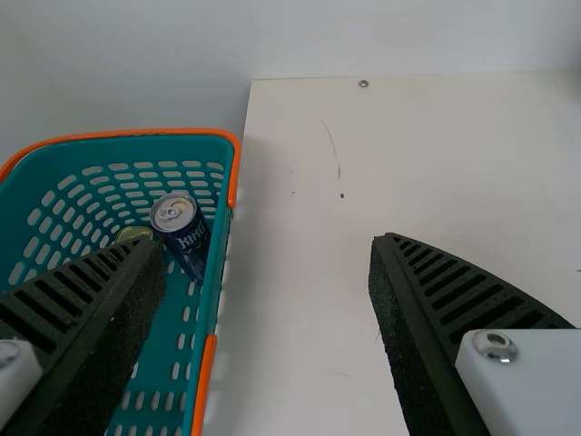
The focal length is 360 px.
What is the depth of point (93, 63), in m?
0.529
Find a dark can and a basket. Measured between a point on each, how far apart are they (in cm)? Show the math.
Dark can: pixel (176, 218), depth ≈ 40.0 cm
Basket: pixel (71, 190), depth ≈ 46.8 cm
Difference in the image plane ≈ 16.7 cm
Depth difference = 46.8 - 40.0 = 6.8 cm
Total distance = √(difference in the image plane² + depth difference²) = √(16.7² + 6.8²) = 18.0 cm
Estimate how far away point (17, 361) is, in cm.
6.2
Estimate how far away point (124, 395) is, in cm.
44.3
